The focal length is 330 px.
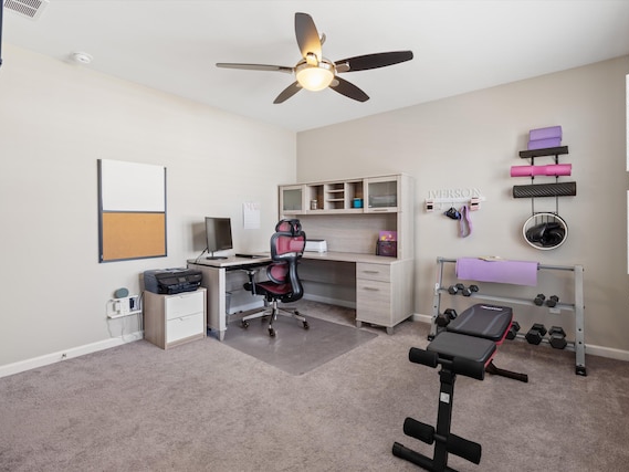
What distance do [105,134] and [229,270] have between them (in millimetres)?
1855

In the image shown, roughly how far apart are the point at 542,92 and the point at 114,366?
4.65 metres

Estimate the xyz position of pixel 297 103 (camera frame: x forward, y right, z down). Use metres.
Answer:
(4.01, -0.20, -1.59)

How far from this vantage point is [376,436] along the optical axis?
1.91 meters

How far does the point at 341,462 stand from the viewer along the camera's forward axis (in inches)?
67.0

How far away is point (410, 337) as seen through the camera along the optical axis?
3521 mm

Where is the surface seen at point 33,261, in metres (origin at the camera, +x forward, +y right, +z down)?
(2.80, -2.34, 0.21)

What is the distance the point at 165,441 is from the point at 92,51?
3023 millimetres

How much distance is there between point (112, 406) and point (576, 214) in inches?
161

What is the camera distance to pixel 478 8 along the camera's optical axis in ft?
7.32

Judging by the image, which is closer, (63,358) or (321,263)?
(63,358)

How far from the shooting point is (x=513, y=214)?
3417 mm

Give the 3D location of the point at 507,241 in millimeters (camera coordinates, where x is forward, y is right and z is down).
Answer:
(3462, 2006, 57)

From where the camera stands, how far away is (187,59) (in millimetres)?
2942

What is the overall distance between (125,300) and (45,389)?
1030mm

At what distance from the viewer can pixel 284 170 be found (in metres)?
5.19

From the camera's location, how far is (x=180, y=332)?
10.8 feet

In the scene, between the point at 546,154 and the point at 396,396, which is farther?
the point at 546,154

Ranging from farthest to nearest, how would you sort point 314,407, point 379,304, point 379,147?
point 379,147 > point 379,304 > point 314,407

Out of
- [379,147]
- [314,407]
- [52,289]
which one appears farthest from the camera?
[379,147]

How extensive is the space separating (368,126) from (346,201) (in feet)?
3.55

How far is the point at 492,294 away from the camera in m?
3.51
